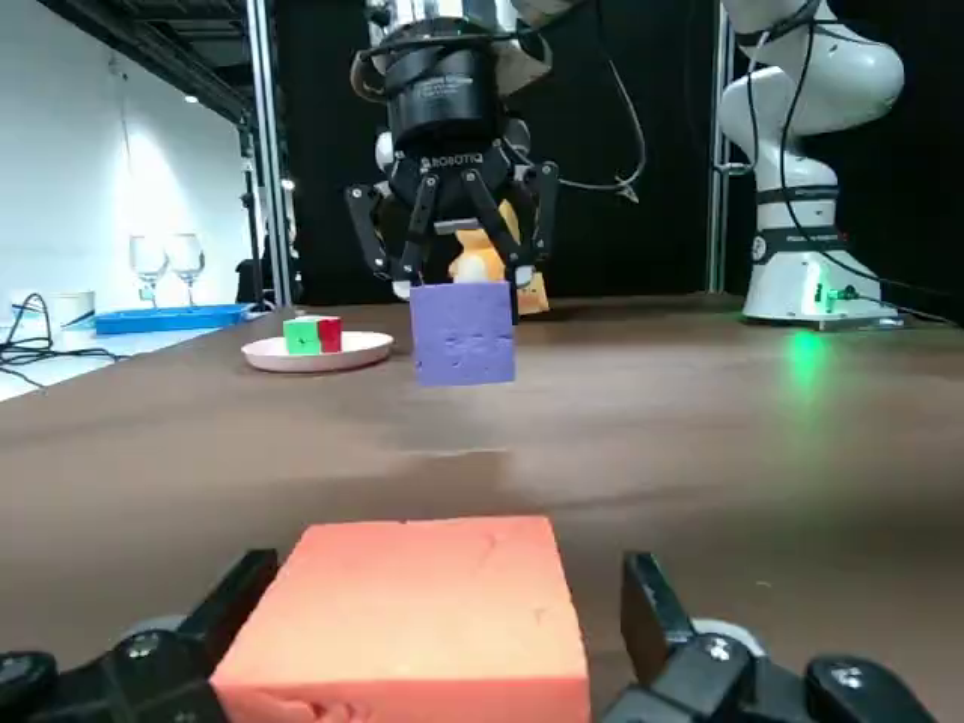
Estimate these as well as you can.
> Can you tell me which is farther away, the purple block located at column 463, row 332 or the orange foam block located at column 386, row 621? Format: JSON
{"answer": "purple block"}
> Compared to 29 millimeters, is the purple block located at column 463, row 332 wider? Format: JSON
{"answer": true}
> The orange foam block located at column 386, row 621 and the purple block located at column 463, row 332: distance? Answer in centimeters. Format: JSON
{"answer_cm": 21.8}
